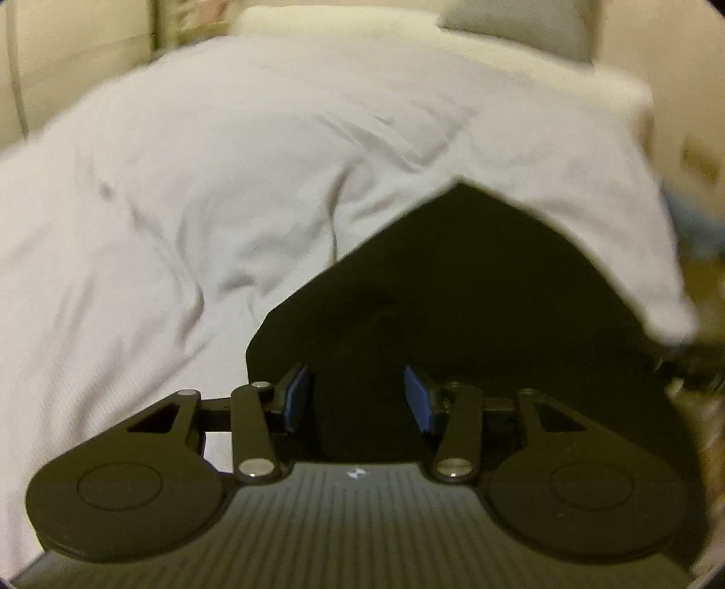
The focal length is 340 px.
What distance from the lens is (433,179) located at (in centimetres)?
36.0

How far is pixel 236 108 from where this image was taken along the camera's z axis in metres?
0.343

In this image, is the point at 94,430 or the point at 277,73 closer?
the point at 94,430

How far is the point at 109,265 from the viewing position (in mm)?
242

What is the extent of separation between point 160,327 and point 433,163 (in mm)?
356

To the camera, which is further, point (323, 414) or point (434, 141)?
point (434, 141)

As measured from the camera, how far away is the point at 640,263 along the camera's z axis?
256 millimetres

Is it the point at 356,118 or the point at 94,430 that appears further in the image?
the point at 356,118

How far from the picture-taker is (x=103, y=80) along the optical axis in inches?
47.25

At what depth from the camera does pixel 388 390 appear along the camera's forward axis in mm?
147

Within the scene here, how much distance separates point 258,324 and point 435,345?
12.3 centimetres

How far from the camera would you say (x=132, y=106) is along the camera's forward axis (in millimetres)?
402

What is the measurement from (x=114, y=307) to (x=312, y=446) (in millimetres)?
192

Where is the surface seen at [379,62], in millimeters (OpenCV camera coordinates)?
(54, -480, 566)

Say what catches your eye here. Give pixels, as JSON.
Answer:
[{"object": "black garment", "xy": [476, 295]}]

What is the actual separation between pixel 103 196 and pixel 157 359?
10.69 inches

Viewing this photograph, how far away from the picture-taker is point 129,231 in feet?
0.896

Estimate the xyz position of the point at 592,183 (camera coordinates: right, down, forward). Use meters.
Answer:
(0.294, -0.141, 0.322)
